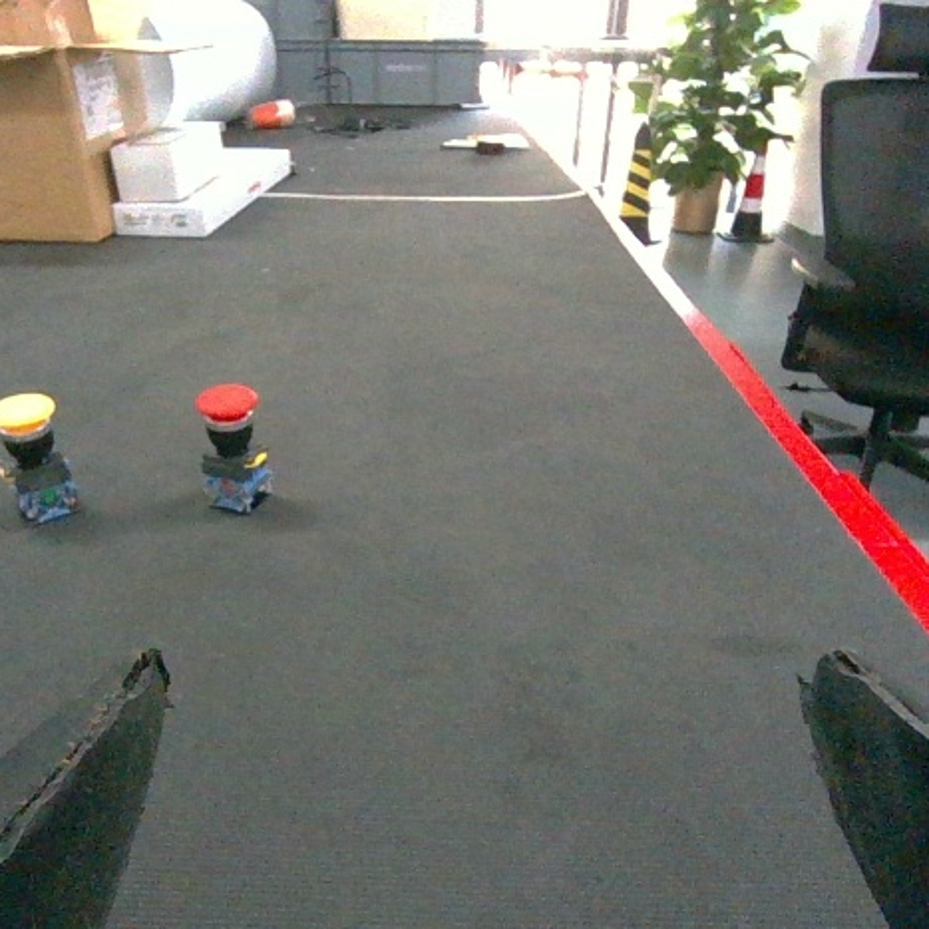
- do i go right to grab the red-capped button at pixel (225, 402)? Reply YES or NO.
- NO
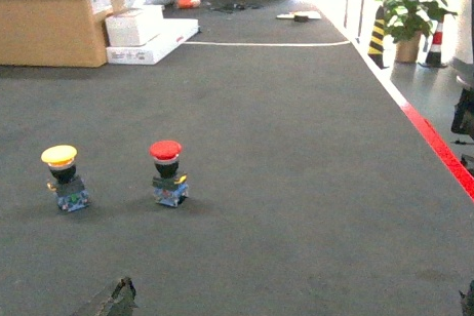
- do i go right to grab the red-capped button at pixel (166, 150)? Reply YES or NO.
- NO
